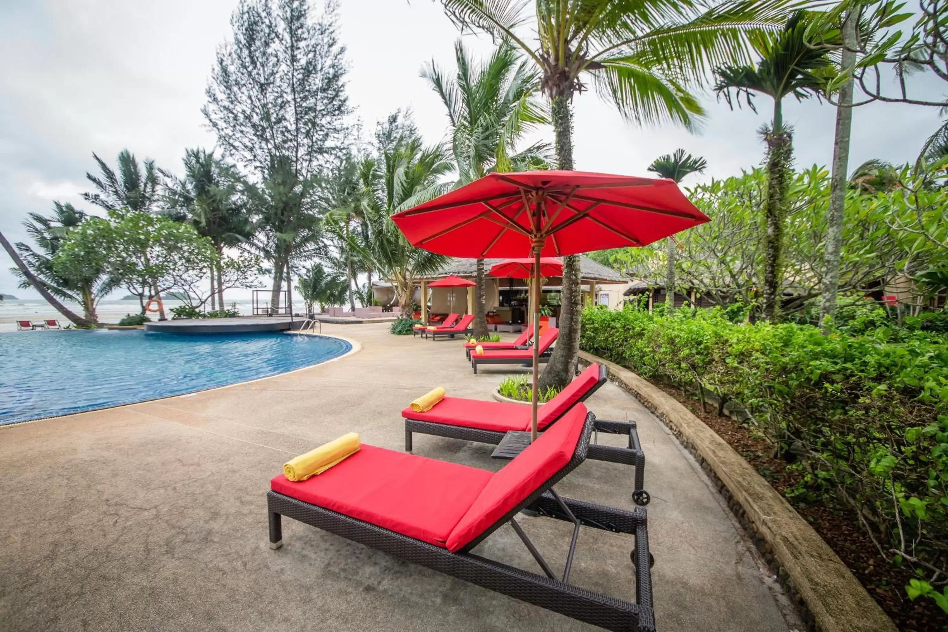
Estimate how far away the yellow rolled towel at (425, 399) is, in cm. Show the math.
Endpoints: (411, 410), (445, 391)
Physical span ≈ 42.0 cm
Span in the image = √((445 − 411)² + (410 − 391)²) = 39 px
Focal length ≈ 350 px
Depth = focal length × physical span / span in the image = 350 × 42.0 / 39 = 376.9 cm
